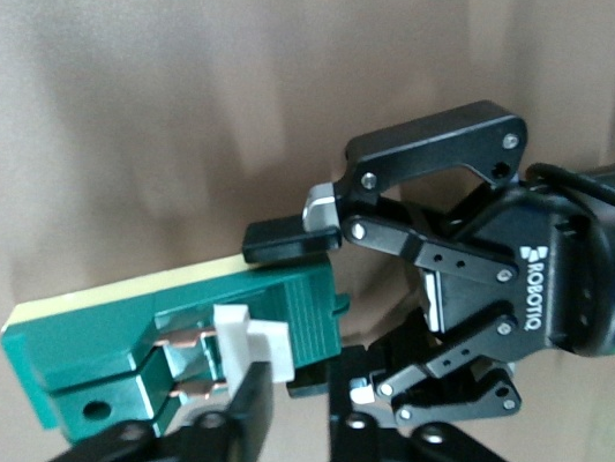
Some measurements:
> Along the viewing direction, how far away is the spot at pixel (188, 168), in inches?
6.7 inches.
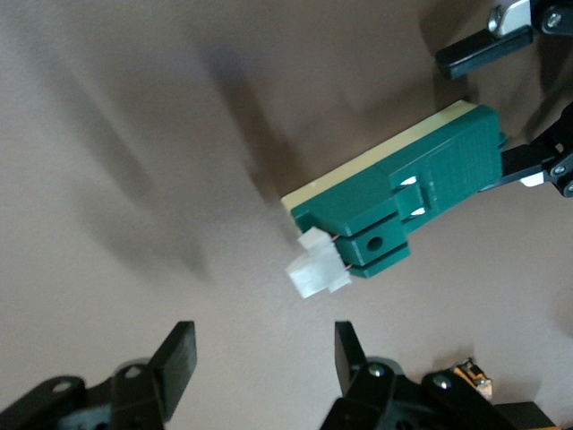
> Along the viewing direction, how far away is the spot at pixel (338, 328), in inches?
5.8 inches.
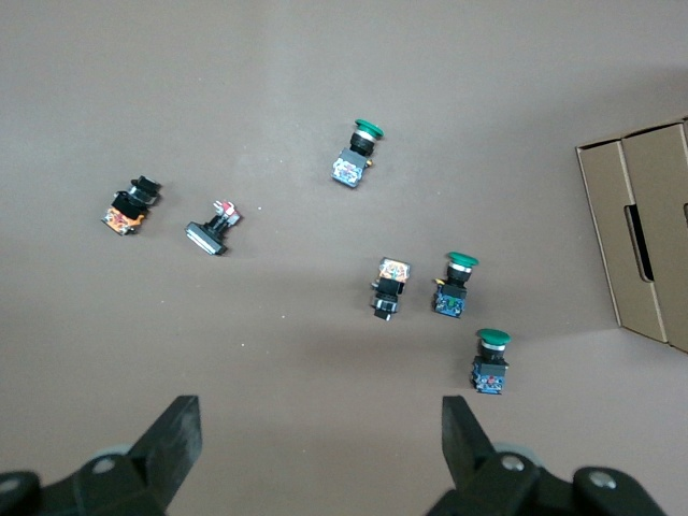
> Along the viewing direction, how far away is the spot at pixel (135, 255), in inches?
21.5 inches.
